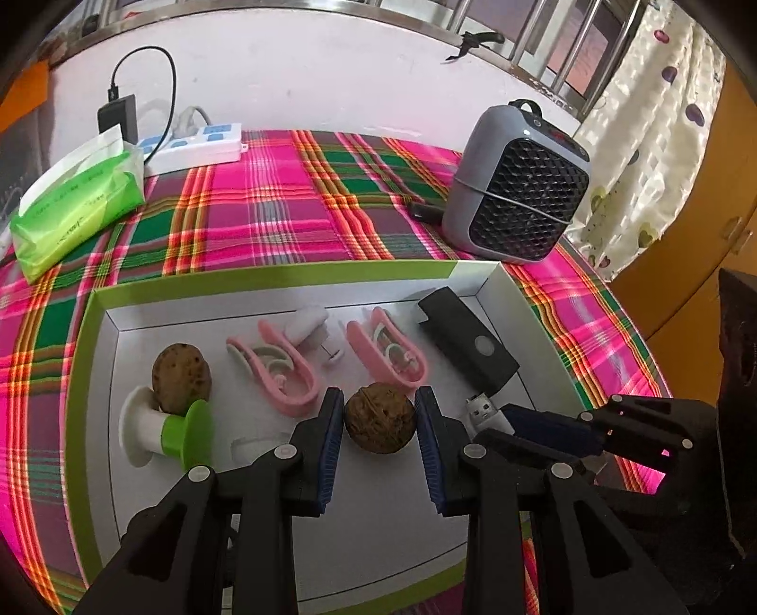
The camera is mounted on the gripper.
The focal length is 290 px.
The walnut located at column 379, row 417 is approximately 29 mm in width.
From the camera's viewpoint, the closer of the plaid cloth located at column 303, row 197 and the walnut located at column 379, row 417 is the walnut.
